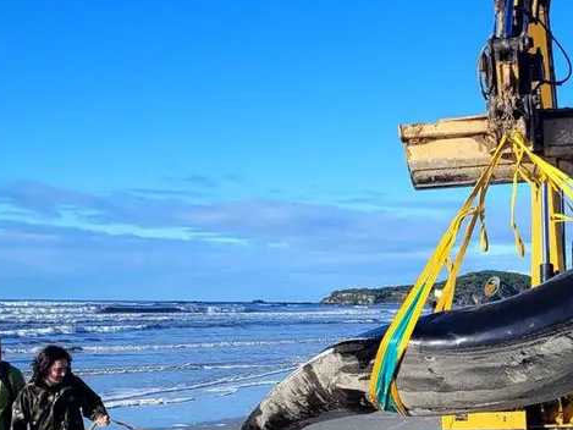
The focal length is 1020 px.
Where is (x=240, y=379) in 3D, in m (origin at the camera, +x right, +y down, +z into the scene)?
(-0.98, 3.48, 21.74)

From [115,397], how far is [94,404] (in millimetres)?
11069

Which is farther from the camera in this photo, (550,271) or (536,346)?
(550,271)

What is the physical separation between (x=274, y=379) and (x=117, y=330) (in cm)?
2108

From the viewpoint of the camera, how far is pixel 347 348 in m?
5.99

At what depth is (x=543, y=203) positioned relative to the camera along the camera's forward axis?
7.90 m

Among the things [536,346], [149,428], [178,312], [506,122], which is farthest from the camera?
[178,312]

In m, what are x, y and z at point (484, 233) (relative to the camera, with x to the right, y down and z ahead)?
(1.30, 0.12, 6.67)

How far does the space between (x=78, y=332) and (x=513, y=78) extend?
34.4 metres

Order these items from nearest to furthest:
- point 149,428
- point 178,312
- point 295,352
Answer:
point 149,428 < point 295,352 < point 178,312

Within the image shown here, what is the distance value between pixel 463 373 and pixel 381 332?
66 cm

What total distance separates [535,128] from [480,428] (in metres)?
2.56

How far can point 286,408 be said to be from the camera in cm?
639

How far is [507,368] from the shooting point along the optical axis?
5.41 m

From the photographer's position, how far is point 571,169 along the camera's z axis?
23.4 ft

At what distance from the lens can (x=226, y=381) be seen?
69.7 ft

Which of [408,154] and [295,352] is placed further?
[295,352]

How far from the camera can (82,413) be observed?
7.19 metres

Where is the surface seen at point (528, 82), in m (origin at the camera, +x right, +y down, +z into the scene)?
(1.63, -0.90, 6.83)

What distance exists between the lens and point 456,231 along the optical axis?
6.14m

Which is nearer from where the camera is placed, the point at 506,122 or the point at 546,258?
the point at 506,122

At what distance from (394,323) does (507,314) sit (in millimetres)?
669

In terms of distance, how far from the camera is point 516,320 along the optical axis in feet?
17.9
